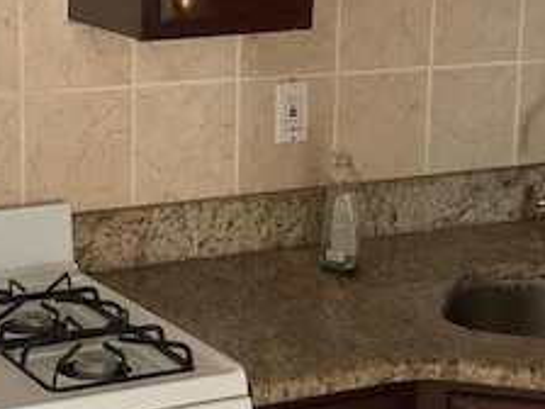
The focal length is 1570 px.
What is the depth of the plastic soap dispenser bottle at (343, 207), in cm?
273.0
